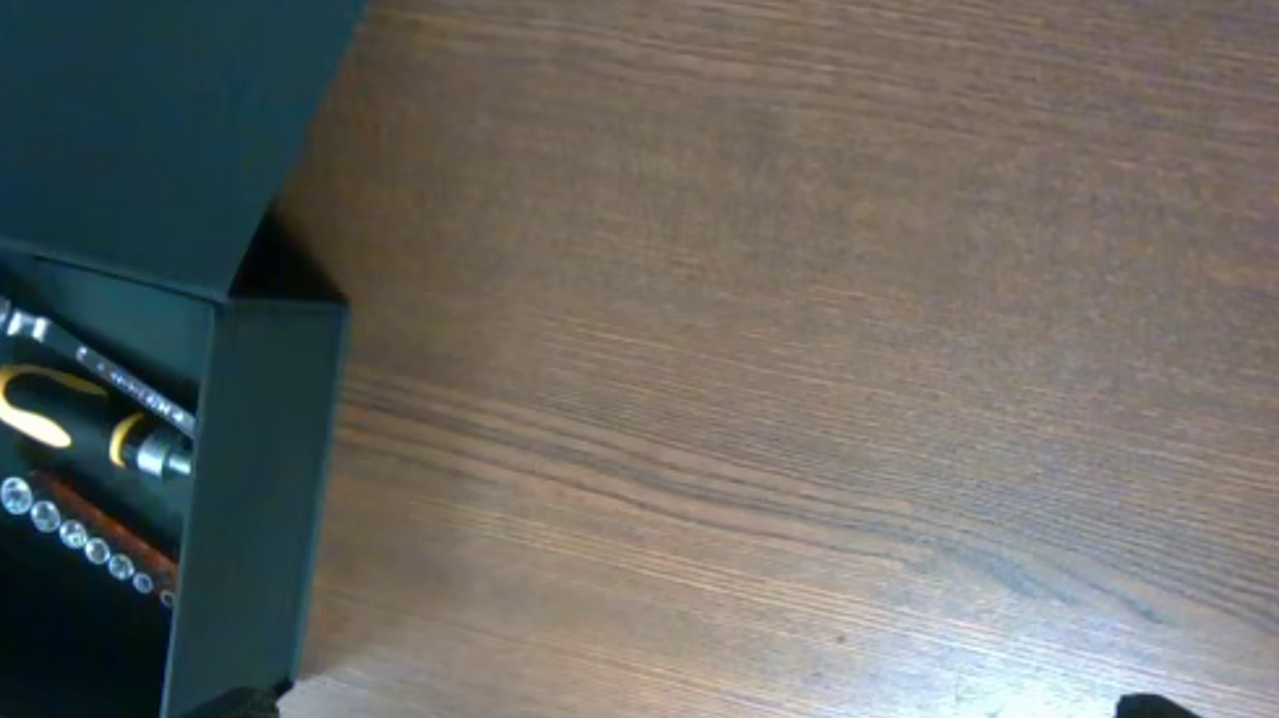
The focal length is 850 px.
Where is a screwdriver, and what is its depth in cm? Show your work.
Location: (43, 400)
Edge pixels: (78, 455), (99, 387)
Size in the image = sqrt((99 - 78)**2 + (455 - 387)**2) = 71 px
Physical size ~ 3.0 cm
Depth = focal length * physical size / size in the image = 850 * 3.0 / 71 = 35.9 cm
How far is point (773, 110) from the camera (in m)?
0.329
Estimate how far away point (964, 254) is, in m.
0.327
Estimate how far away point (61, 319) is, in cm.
37.8
